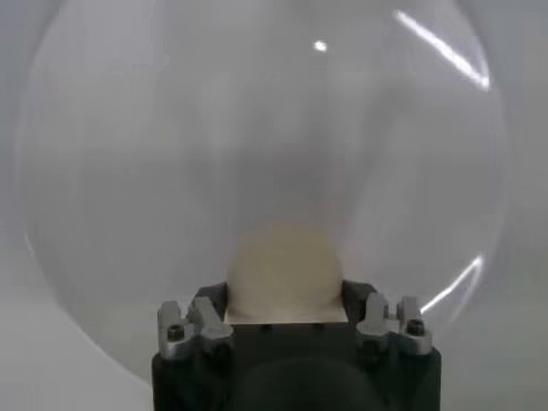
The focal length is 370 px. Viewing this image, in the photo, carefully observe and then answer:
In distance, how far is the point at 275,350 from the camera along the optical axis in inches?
5.69

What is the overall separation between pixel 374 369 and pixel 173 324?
0.08m

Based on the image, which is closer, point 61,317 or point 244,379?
point 244,379

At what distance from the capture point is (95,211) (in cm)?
24.2

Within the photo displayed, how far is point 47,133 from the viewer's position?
227 millimetres

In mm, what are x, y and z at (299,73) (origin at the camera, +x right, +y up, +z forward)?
(18, 91, 254)

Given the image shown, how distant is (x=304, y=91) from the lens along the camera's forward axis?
0.838ft

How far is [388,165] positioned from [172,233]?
15.8 cm

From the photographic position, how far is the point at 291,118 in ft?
0.84

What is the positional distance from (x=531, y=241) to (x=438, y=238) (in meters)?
0.08

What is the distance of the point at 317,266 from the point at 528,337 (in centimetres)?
18.3

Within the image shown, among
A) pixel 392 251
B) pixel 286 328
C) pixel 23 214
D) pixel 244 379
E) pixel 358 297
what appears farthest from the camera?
pixel 392 251

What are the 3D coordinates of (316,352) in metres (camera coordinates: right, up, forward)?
(0.017, -0.057, 0.142)

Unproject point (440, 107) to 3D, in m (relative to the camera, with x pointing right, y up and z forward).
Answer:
(0.117, 0.068, 0.257)

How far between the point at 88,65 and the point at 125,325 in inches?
6.61

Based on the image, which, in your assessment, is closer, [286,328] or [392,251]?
[286,328]

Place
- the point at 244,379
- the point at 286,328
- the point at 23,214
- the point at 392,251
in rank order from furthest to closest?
the point at 392,251 > the point at 23,214 > the point at 286,328 > the point at 244,379

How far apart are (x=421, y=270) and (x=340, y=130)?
11.5 centimetres

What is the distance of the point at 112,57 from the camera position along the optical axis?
9.19 inches

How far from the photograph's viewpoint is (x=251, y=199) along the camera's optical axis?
0.25 m

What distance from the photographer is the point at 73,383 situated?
0.25 meters

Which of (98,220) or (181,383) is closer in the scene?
(181,383)

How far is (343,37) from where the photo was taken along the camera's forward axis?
0.25 m
